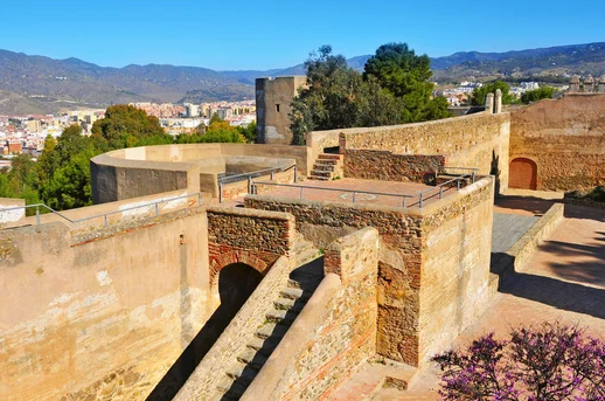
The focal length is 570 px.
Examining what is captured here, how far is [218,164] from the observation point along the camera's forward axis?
16479 mm

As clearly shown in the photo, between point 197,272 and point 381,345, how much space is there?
11.8ft

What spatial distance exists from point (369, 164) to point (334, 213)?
5.17 m

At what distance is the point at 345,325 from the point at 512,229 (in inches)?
556

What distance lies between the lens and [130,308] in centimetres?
932

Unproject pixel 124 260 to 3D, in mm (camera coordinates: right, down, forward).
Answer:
(-2831, 947, 9169)

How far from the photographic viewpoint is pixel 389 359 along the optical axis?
1030cm

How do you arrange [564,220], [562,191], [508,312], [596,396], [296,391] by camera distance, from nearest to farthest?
[596,396]
[296,391]
[508,312]
[564,220]
[562,191]

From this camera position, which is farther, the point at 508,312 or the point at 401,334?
the point at 508,312

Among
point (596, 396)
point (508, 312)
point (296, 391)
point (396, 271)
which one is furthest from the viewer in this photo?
point (508, 312)

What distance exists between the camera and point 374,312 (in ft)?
33.4

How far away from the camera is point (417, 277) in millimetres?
9690

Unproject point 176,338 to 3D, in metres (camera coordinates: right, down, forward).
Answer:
(-2.24, 2.46, 10.28)

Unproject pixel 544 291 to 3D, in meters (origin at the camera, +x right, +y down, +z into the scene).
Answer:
(6.46, 2.43, 15.26)

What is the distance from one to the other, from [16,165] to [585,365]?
194 ft

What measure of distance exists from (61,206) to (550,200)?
24941mm

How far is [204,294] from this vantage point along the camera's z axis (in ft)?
35.4

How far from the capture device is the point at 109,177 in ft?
44.1

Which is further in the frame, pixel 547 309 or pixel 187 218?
pixel 547 309

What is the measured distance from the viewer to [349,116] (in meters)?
24.1

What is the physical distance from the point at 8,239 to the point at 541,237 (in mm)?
17570

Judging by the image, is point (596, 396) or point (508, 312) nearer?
point (596, 396)

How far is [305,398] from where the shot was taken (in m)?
8.40
